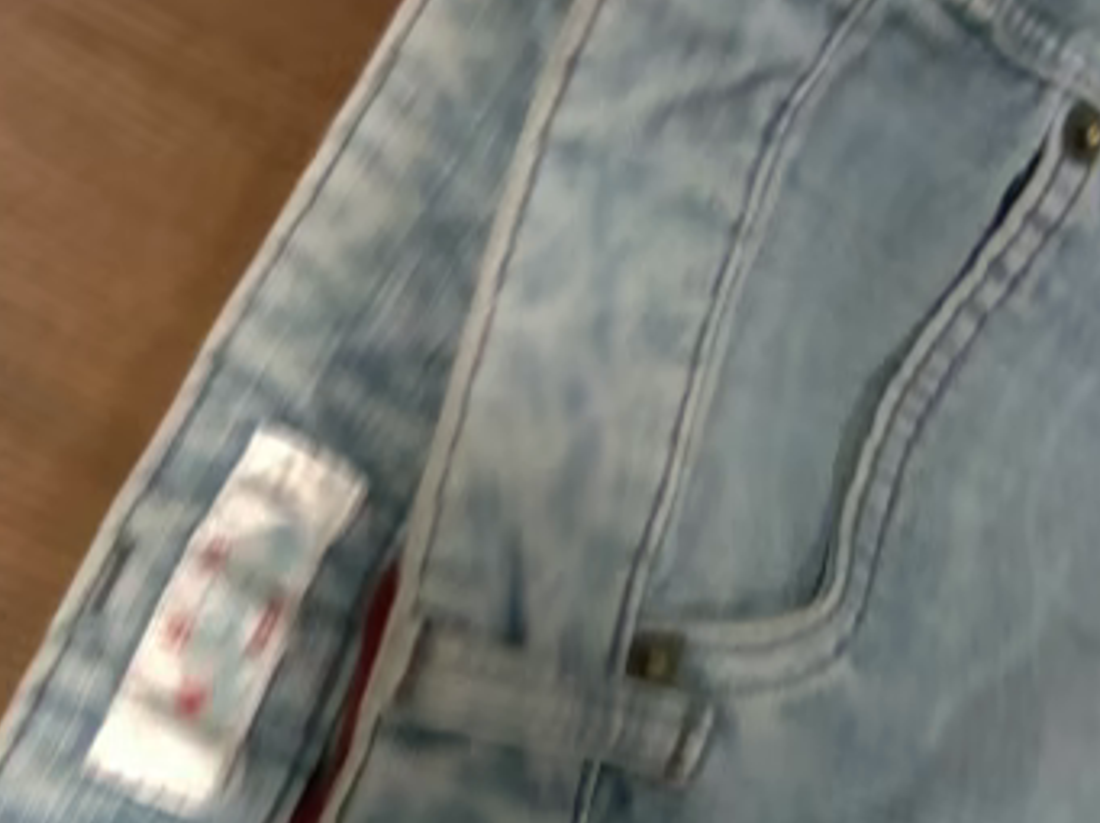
Which way must the white label move to reach the metal rivet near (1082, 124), left or right?
=> right
Is the white label too big across to fit between gripper fingers set to 41 mm?
=> nope
The metal rivet stays put; if you carried the denim shorts near (859, 356) there, would you move it right or left across the image?
=> right
Picture-wise, does getting the metal rivet to the white label require moving it down or up?
=> down
Down or up: in the picture, where is the denim shorts near (859, 356) compared with the white label?
=> up
